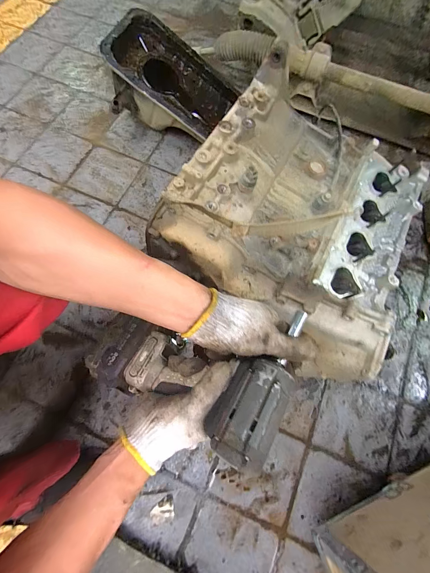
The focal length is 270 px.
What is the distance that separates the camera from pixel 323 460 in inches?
20.02

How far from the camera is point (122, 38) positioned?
2.079ft

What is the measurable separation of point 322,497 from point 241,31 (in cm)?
106.7

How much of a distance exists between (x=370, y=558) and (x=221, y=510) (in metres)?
0.250

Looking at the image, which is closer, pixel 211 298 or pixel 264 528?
pixel 211 298

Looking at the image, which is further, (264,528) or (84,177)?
(84,177)

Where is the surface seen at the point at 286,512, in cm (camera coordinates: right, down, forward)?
(13.0, 41.0, 48.2)

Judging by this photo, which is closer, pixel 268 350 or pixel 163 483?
pixel 268 350

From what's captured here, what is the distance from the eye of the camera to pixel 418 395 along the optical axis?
543 mm

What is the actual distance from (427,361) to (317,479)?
1.094 feet

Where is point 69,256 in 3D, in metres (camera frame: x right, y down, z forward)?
(-0.139, -0.029, 0.255)

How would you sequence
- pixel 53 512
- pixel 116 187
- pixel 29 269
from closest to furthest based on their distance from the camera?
pixel 29 269, pixel 53 512, pixel 116 187

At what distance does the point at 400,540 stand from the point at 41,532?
1.386 ft

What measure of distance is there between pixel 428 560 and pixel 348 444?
22.2cm

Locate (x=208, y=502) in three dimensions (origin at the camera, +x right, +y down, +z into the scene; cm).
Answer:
(-1.1, 39.8, 48.9)

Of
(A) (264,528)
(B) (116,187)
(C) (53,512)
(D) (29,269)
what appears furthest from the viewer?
(B) (116,187)

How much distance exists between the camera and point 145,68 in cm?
67.3

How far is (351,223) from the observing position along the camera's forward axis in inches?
17.11

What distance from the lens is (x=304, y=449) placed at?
20.30 inches

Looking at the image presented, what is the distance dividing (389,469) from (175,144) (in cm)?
89.0

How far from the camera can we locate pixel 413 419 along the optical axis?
529mm

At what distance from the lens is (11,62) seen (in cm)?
83.4

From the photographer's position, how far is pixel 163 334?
0.389m
